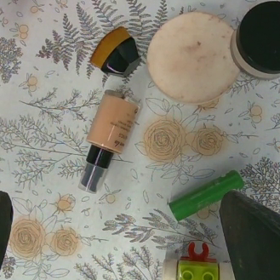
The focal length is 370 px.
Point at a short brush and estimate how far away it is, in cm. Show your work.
Location: (116, 50)
Endpoints: (105, 72), (131, 35)
Apparent size = √((131 − 105)² + (72 − 35)²) = 45 px
Real size ≈ 4.3 cm
Depth = focal length × real size / apparent size = 370 × 4.3 / 45 = 35.4 cm
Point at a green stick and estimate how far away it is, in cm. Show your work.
Location: (206, 196)
Endpoints: (172, 212), (242, 177)
Apparent size = √((242 − 172)² + (212 − 177)²) = 78 px
Real size ≈ 6.9 cm
Depth = focal length × real size / apparent size = 370 × 6.9 / 78 = 32.7 cm
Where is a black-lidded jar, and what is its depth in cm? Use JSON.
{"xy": [271, 37], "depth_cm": 31.0}
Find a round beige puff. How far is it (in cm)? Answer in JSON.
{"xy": [193, 57], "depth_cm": 34.5}
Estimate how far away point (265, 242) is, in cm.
10.4
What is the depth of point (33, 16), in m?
0.399
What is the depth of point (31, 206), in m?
0.381
